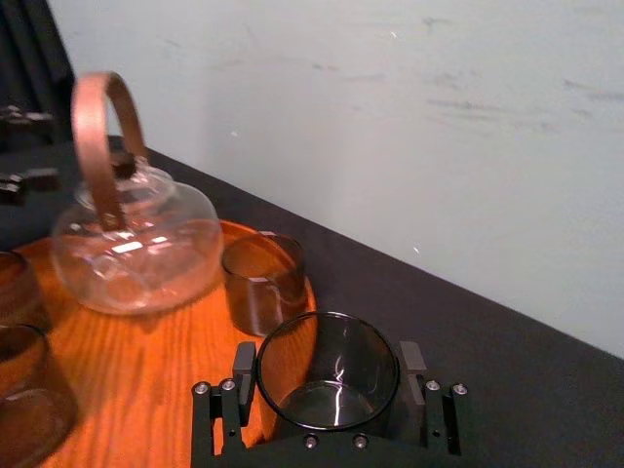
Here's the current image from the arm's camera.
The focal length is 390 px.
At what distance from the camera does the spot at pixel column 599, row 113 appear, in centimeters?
25.0

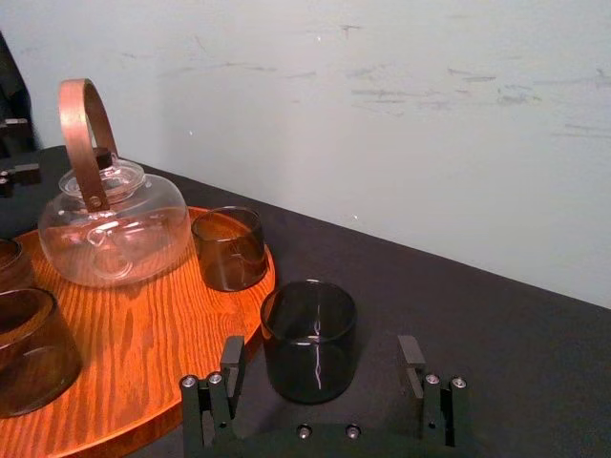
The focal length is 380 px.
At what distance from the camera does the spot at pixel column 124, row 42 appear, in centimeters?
58.0

